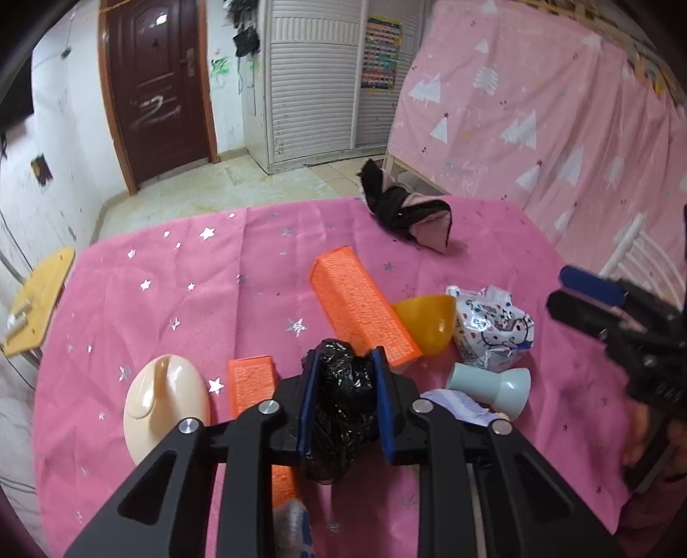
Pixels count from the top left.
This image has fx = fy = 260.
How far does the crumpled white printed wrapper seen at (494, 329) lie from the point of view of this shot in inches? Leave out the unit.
5.7
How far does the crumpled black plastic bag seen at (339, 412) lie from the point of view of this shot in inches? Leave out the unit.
4.1
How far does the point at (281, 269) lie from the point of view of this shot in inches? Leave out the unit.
7.8
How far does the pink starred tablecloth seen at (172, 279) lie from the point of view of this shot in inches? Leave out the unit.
7.2
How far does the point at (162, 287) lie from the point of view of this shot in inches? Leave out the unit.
7.0
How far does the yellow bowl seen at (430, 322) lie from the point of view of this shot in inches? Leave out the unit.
5.6
